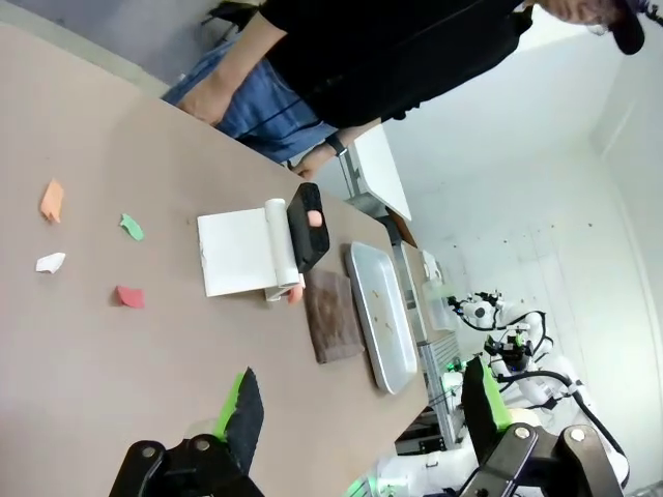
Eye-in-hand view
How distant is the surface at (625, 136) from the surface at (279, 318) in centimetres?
345.4 cm.

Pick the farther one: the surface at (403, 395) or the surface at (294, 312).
The surface at (403, 395).

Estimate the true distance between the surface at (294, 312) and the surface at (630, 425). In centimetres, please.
403.1 cm.

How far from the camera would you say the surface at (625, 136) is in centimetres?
244.6 cm.

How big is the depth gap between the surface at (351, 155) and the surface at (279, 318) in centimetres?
70.9 cm.

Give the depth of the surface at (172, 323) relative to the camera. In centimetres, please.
36.6 cm.

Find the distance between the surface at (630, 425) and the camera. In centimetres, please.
261.9 cm.

